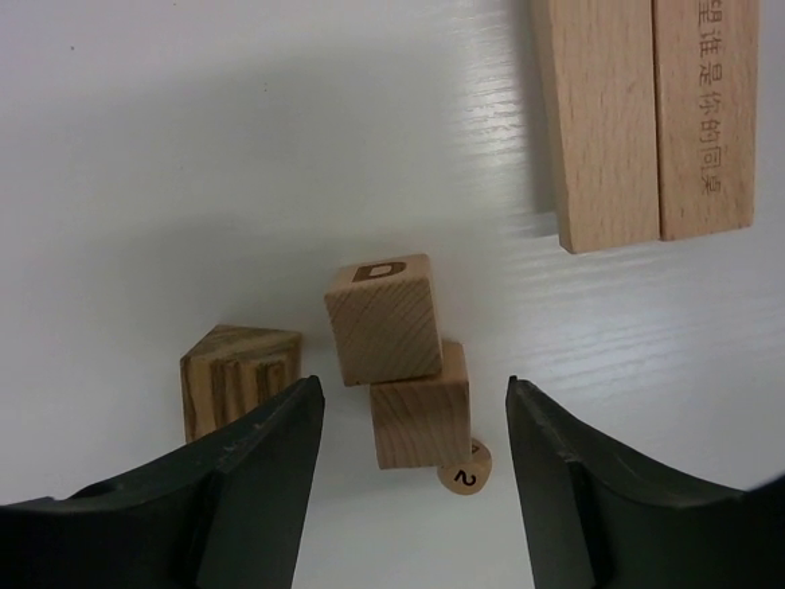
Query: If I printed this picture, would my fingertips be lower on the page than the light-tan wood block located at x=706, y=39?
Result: Yes.
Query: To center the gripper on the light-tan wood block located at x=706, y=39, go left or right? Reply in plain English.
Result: Right, that's it.
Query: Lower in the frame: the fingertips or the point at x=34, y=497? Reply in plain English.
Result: The point at x=34, y=497 is lower in the frame.
